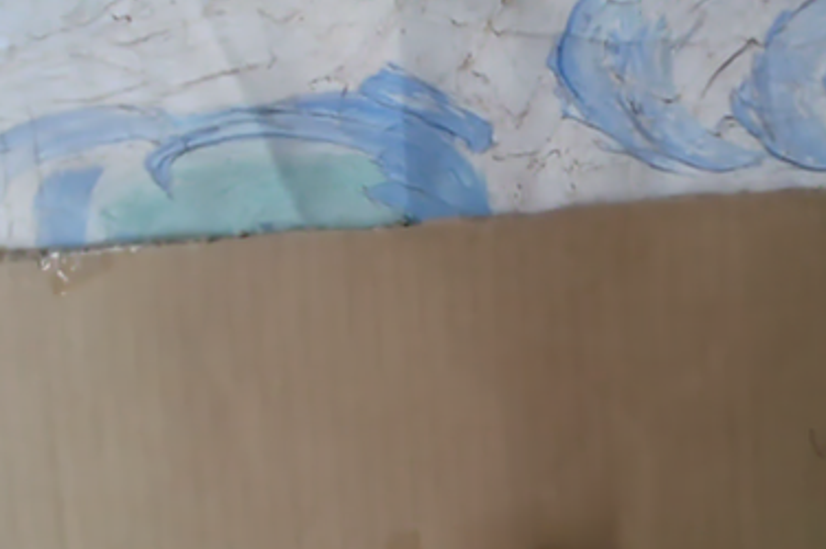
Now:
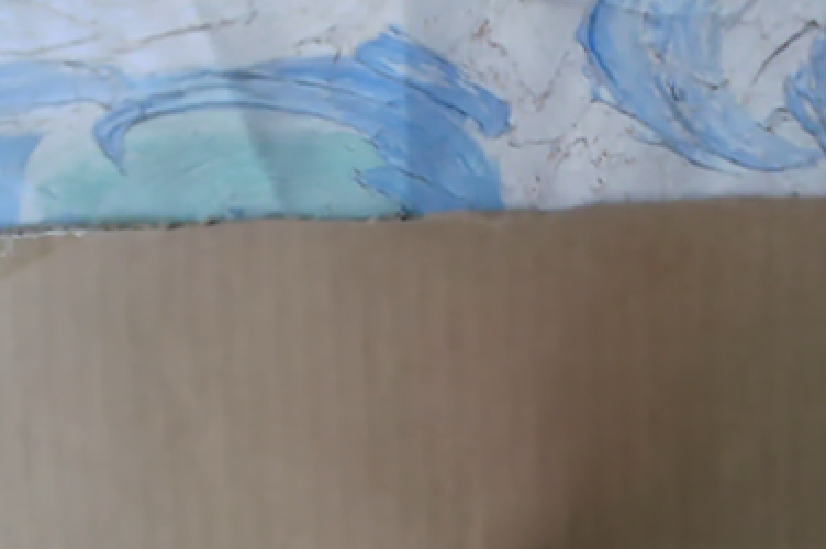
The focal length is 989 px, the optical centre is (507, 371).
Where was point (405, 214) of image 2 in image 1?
[406, 221]
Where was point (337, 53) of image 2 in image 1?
[344, 88]
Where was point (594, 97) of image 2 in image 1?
[564, 114]
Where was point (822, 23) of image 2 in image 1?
[761, 40]
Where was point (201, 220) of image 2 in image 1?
[235, 234]
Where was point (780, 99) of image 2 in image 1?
[727, 109]
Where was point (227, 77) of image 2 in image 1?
[254, 113]
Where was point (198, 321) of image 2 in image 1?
[234, 320]
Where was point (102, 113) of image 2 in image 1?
[152, 147]
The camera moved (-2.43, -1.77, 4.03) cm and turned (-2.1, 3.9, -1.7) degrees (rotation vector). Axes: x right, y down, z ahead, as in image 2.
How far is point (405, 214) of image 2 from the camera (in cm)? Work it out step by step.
Match in image 1: (406, 221)
Lens distortion: small
With the camera's turn undone = (406, 221) rotated by (2.1, -3.9, 1.7) degrees = (342, 178)
Disparity in x = 342 - 405 = -63 px
Pixels from centre = 342 - 507 = -165 px
Depth = (focal length * move right - pixels from centre * move ahead) / disparity = (989 * (-2.43) - (-165) * 4.03) / (-63) = (-2403.27 - (-664.95)) / (-63) = -1738.32 / (-63) = 27.6 cm
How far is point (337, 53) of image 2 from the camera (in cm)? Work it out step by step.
Match in image 1: (344, 88)
Lens distortion: small
With the camera's turn undone = (344, 88) rotated by (2.1, -3.9, 1.7) degrees = (281, 38)
Disparity in x = 281 - 337 = -56 px
Pixels from centre = 281 - 507 = -226 px
Depth = (focal length * move right - pixels from centre * move ahead) / disparity = (989 * (-2.43) - (-226) * 4.03) / (-56) = (-2403.27 - (-910.78)) / (-56) = -1492.49 / (-56) = 26.7 cm
